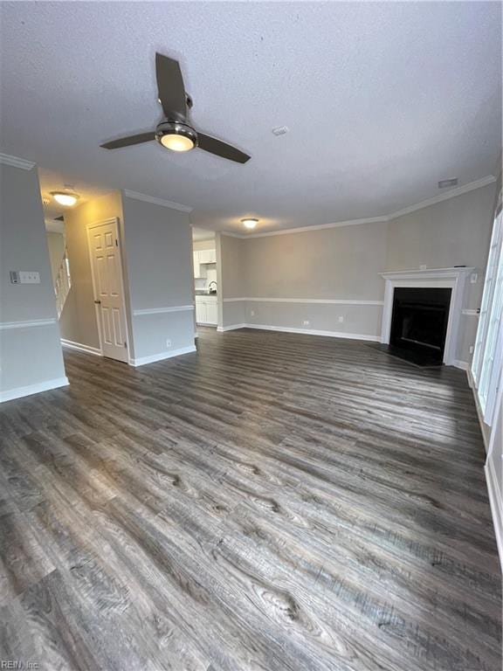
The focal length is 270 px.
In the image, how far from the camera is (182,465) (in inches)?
78.0

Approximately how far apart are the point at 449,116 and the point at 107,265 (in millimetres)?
4361

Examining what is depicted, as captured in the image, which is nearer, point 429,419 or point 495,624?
point 495,624

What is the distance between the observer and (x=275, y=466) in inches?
77.7

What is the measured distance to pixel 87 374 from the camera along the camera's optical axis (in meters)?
3.91

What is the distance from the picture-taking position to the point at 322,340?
20.3 feet

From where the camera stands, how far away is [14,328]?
307cm

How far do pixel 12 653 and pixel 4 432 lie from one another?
202 cm

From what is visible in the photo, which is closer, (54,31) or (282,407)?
(54,31)

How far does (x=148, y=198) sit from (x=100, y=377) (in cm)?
269

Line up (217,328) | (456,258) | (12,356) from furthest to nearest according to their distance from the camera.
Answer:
(217,328) > (456,258) > (12,356)

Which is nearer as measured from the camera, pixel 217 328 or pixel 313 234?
pixel 313 234

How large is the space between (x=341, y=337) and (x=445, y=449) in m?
4.37

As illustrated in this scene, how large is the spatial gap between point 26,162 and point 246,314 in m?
5.73

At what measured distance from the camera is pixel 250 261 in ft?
25.2

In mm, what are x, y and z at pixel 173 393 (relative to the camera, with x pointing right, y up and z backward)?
(-923, -686, -3236)

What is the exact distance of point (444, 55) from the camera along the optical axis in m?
1.60

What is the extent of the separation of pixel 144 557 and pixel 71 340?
523cm

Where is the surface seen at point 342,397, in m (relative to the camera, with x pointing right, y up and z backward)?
(1.03, -0.70, -3.09)

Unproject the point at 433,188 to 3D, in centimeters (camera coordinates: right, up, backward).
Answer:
(259, 210, -390)

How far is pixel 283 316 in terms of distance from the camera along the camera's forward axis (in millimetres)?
7363

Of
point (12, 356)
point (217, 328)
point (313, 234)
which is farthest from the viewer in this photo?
point (217, 328)

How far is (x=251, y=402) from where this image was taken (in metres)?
3.00
